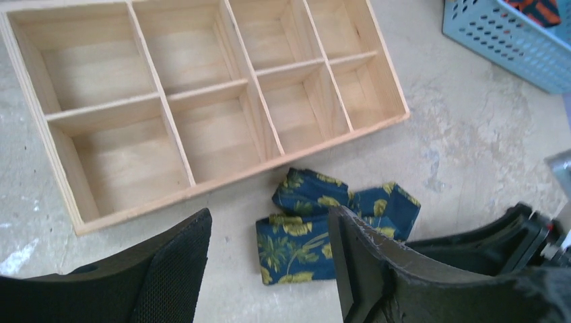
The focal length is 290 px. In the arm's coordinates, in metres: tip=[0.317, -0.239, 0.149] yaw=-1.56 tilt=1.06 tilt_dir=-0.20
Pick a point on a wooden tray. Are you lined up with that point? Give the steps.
Wooden tray: at (169, 77)
Going straight down, the gripper lands at: (228, 216)
Error right in the picture ≈ -0.063 m
Error up in the picture ≈ 0.128 m
Picture right, in the arm's axes = (cos(yaw), sin(yaw)) = (cos(-1.56), sin(-1.56)) = (0.011, -1.000)
Picture up, in the arm's axes = (-sin(yaw), cos(yaw)) = (1.000, 0.011)
Move = error right · picture right + error up · picture up = -0.063 · (0.011, -1.000) + 0.128 · (1.000, 0.011) = (0.127, 0.064) m
New position = tip + move = (0.317, -0.239) + (0.127, 0.064) = (0.444, -0.175) m
Length of the move = √(0.127² + 0.064²) = 0.142 m
Lined up (within 0.02 m)? 0.142 ≥ 0.02, so no
